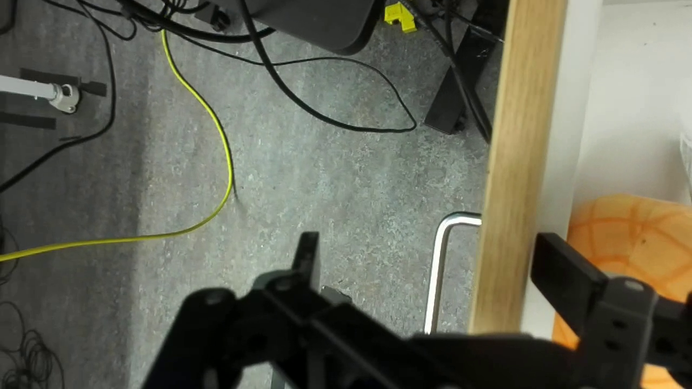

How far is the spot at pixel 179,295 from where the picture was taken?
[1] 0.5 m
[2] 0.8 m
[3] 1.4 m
3
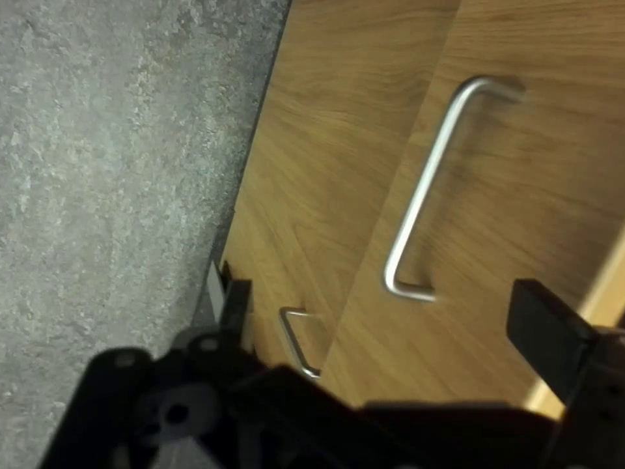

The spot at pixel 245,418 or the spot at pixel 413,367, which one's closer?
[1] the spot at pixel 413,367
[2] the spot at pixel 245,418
2
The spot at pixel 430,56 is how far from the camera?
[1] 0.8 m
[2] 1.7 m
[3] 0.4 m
3
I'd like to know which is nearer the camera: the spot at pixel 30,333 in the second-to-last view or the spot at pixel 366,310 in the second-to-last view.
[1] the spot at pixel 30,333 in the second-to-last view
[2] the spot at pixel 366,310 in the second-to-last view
2
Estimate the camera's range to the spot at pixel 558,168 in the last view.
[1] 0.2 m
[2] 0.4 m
1
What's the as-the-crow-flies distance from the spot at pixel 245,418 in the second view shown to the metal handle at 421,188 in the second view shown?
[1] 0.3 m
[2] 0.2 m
2
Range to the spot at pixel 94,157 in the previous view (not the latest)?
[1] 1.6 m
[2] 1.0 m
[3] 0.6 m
1
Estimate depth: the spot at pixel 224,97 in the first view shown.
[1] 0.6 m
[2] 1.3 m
2
